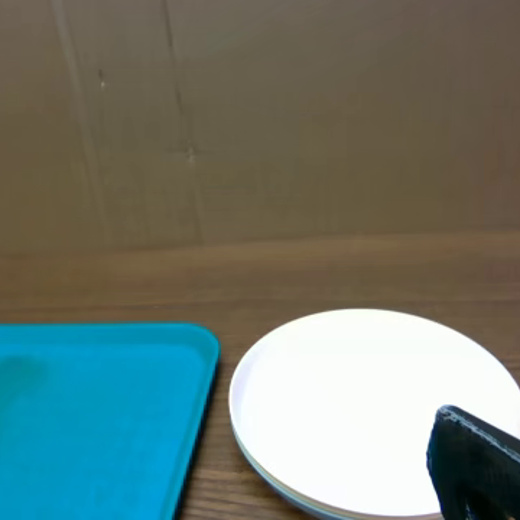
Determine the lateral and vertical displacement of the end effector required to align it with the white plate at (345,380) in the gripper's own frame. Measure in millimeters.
Right: 107 mm / down: 159 mm
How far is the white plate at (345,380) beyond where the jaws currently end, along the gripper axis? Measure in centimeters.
Approx. 21.2 cm
